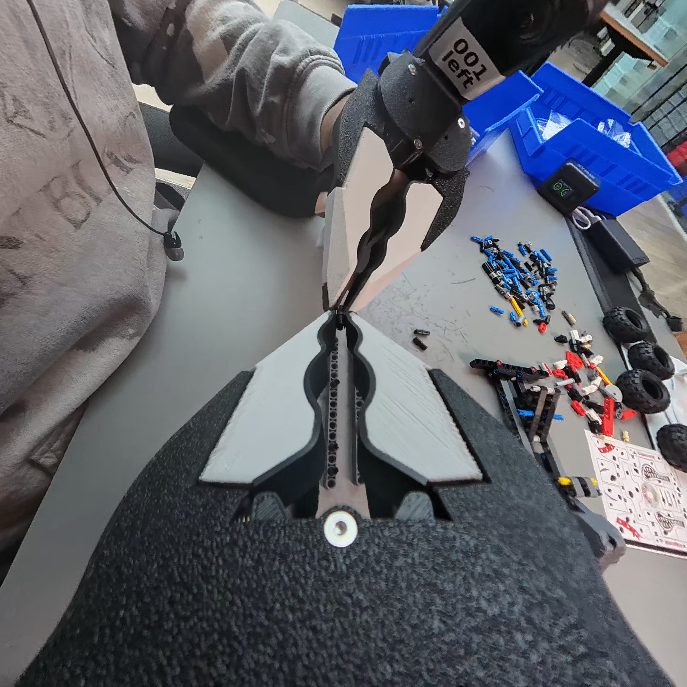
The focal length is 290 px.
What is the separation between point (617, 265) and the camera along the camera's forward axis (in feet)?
1.692

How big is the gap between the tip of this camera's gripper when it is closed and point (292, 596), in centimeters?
12.1

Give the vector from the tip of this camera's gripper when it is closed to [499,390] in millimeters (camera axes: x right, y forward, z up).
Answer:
(160, 143, -63)

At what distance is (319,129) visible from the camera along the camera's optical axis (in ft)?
0.770

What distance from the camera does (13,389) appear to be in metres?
0.142

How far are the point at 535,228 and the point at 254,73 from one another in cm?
46.6

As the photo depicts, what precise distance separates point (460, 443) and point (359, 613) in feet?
0.140

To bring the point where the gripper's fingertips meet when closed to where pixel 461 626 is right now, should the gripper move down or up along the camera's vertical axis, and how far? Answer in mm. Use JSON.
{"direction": "down", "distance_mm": 55}

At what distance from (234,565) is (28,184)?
19.6 centimetres

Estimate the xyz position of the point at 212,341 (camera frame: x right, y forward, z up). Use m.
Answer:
(-0.101, 0.221, 0.001)

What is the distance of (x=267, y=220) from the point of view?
0.948 feet

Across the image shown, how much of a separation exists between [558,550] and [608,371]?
17.99 inches

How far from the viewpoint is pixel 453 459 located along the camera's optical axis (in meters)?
0.068

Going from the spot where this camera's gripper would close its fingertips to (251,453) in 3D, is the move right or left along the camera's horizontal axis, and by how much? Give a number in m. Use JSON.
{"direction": "left", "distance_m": 0.022}

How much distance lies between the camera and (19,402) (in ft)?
0.513

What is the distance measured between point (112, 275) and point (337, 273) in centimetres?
14.1

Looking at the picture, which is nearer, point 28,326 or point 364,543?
point 364,543

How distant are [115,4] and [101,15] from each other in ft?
0.270

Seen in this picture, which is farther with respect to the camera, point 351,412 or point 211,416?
point 351,412

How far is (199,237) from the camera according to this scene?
0.833ft

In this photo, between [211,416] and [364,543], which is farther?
[211,416]

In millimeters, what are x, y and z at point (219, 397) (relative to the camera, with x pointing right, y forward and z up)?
(-37, 85, -16)

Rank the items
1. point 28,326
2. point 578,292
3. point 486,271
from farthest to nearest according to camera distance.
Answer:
point 578,292 → point 486,271 → point 28,326

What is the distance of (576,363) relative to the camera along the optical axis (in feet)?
1.183

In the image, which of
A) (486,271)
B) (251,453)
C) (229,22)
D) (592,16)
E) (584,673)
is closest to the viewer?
(584,673)

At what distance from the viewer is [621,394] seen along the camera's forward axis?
1.185 feet

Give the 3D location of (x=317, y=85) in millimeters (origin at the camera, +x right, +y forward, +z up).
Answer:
(-20, 229, 205)
